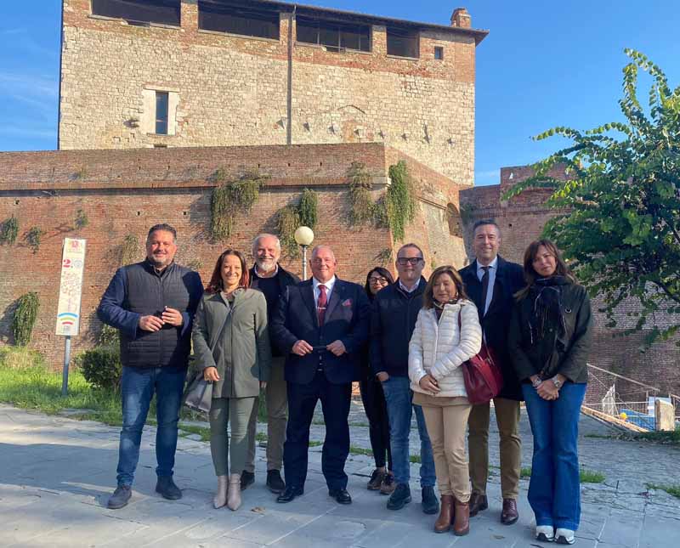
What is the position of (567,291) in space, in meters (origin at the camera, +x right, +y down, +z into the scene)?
(1.54, 0.12, 3.94)

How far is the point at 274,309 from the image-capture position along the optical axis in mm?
4680

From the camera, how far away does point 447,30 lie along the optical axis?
26.8 meters

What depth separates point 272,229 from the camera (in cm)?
1669

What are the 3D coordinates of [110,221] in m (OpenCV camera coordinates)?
(-6.70, -1.54, 17.00)

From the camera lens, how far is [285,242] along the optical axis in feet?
53.6

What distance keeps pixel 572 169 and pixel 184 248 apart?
11087mm

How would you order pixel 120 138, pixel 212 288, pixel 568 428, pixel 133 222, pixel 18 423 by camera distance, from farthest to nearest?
pixel 120 138 → pixel 133 222 → pixel 18 423 → pixel 212 288 → pixel 568 428

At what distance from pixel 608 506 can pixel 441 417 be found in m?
1.63

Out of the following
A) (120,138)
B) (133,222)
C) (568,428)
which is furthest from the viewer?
(120,138)

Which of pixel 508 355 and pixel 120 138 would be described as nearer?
pixel 508 355

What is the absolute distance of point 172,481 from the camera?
15.0 ft

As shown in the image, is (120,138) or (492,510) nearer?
(492,510)

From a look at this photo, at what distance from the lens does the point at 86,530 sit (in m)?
3.67

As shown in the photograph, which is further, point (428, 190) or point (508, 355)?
point (428, 190)

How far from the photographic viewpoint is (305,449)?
456 centimetres

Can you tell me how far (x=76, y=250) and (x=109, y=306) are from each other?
6.88m

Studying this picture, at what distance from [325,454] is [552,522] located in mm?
1700

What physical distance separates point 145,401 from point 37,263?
47.7 ft

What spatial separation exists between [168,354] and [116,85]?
2242cm

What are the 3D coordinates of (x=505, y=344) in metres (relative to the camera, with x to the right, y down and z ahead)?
(1.20, 0.51, 4.22)

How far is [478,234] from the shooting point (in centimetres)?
446

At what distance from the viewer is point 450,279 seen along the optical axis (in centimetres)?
407
